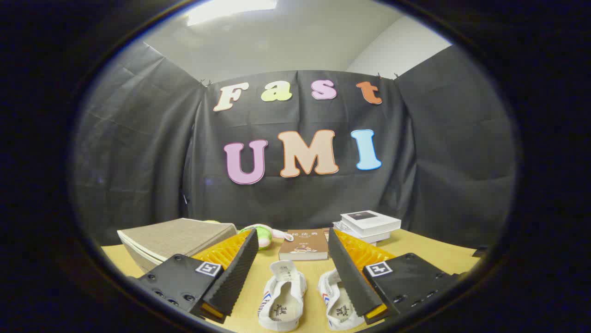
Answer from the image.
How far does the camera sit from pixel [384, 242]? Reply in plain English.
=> The estimated depth of pixel [384, 242] from the camera is 47.0 centimetres.
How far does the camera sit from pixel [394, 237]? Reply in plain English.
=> The estimated depth of pixel [394, 237] from the camera is 49.8 centimetres.
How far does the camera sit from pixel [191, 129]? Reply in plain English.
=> The estimated depth of pixel [191, 129] from the camera is 98.1 centimetres.
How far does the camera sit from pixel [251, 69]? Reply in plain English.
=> The estimated depth of pixel [251, 69] from the camera is 111.9 centimetres.
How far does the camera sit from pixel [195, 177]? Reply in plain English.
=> The estimated depth of pixel [195, 177] from the camera is 91.8 centimetres.
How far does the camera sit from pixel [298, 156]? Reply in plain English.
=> The estimated depth of pixel [298, 156] from the camera is 96.4 centimetres.
